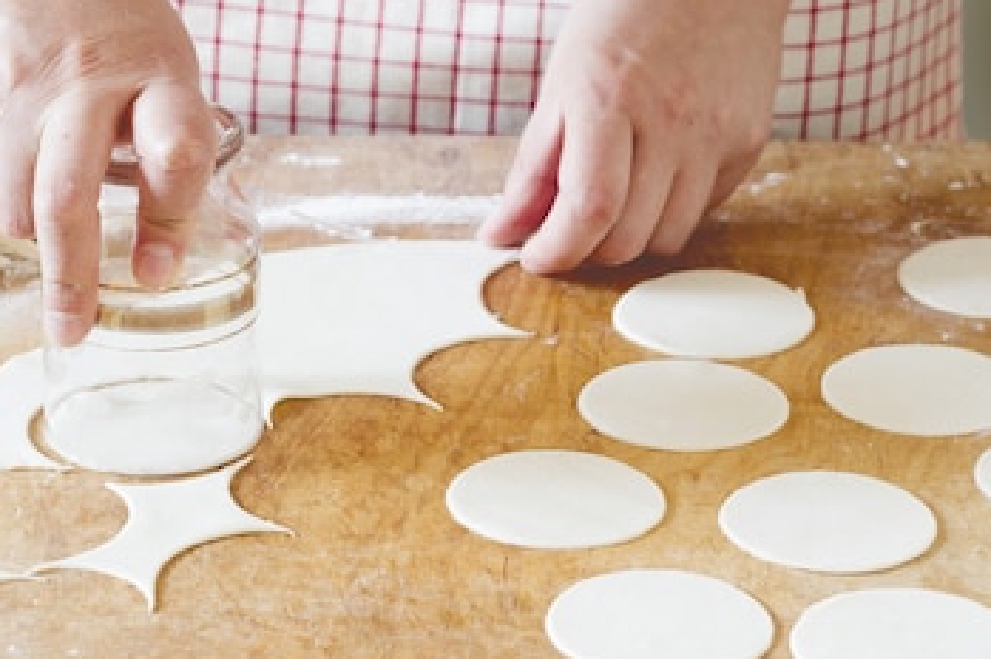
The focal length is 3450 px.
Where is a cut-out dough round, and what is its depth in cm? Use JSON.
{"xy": [660, 626], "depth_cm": 112.7}
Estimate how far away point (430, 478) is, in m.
1.220
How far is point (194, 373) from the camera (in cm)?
126.7
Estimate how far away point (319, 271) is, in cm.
138.3
